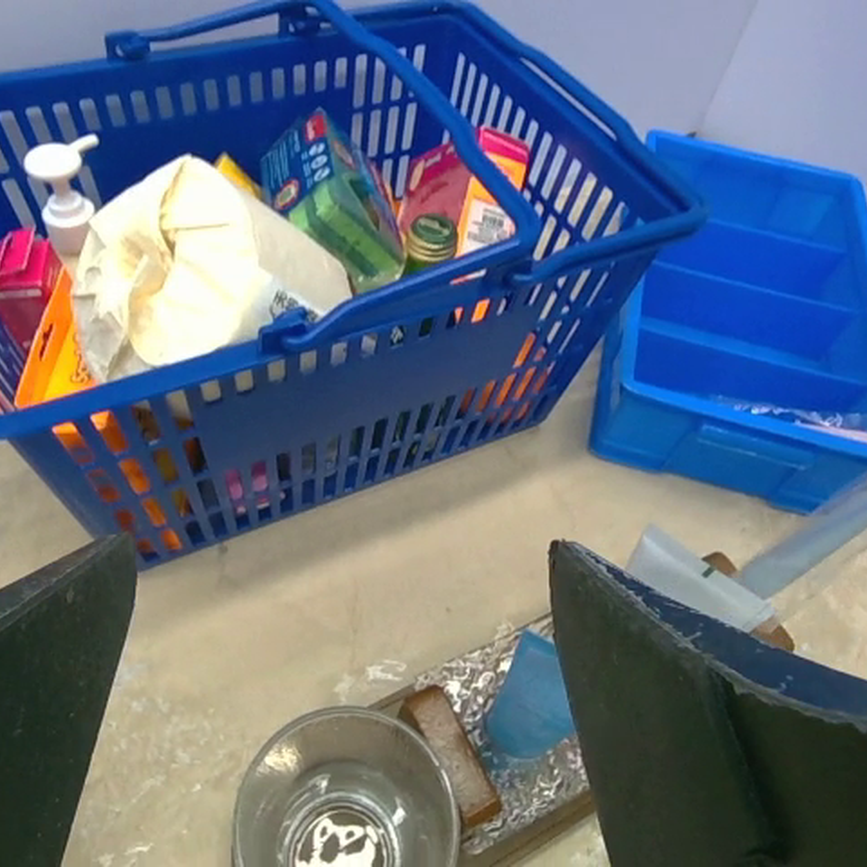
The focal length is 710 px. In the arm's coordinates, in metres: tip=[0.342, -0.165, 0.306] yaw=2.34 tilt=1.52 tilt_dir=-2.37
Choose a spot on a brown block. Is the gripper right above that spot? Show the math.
Brown block: at (425, 712)
Where the gripper would land: (334, 776)
Gap right in the picture ≈ 0.038 m
Gap up in the picture ≈ 0.027 m
Picture right, in the arm's axes = (cos(yaw), sin(yaw)) = (cos(2.34), sin(2.34)) = (-0.696, 0.718)
Picture up, in the arm's axes = (-sin(yaw), cos(yaw)) = (-0.718, -0.696)
Move = gap right · picture right + gap up · picture up = 0.038 · (-0.696, 0.718) + 0.027 · (-0.718, -0.696) = (-0.046, 0.008) m
Target = tip + move = (0.342, -0.165) + (-0.046, 0.008) = (0.296, -0.157) m
Distance to move = √((-0.046)² + 0.008²) = 0.047 m
Lined up (within 0.02 m)? 0.047 ≥ 0.02, so no
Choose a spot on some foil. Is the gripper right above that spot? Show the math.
Foil: at (537, 786)
Where the gripper would land: (334, 776)
Gap right in the picture ≈ 0.088 m
Gap up in the picture ≈ -0.001 m
Picture right, in the arm's axes = (cos(yaw), sin(yaw)) = (cos(2.34), sin(2.34)) = (-0.696, 0.718)
Picture up, in the arm's axes = (-sin(yaw), cos(yaw)) = (-0.718, -0.696)
Move = gap right · picture right + gap up · picture up = 0.088 · (-0.696, 0.718) + (-0.001) · (-0.718, -0.696) = (-0.061, 0.064) m
Target = tip + move = (0.342, -0.165) + (-0.061, 0.064) = (0.281, -0.101) m
Distance to move = √((-0.061)² + 0.064²) = 0.088 m
Lined up (within 0.02 m)? 0.088 ≥ 0.02, so no
